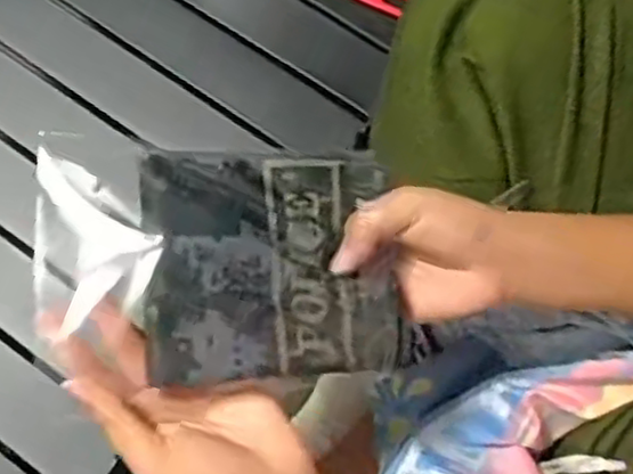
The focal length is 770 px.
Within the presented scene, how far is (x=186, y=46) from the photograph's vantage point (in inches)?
24.20

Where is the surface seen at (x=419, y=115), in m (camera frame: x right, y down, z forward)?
(0.068, -0.081, 0.512)

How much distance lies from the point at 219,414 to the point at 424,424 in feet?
0.56

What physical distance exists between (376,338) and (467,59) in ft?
0.65

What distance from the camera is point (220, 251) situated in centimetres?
38.3

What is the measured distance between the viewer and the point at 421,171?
522mm

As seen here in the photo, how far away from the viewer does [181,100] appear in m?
0.60

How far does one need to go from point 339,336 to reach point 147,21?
0.36 meters

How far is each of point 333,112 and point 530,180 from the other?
172mm

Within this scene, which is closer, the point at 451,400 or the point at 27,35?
the point at 451,400

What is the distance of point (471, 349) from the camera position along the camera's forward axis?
1.716 ft

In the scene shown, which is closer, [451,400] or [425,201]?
[425,201]

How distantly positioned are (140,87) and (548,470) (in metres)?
0.41

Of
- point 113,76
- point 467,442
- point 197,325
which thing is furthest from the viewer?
point 113,76

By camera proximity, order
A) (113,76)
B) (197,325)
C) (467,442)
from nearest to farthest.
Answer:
1. (197,325)
2. (467,442)
3. (113,76)

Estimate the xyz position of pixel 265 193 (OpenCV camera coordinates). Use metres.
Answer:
(-0.026, -0.023, 0.394)

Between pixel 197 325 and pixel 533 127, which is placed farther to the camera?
pixel 533 127

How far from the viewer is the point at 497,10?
478mm

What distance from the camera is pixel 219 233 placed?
0.39 m

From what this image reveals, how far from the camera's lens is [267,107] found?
60.0cm

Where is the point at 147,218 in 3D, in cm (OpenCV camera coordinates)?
(-8.5, -0.9, 38.3)

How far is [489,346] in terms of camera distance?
1.710ft

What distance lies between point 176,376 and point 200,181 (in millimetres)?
100
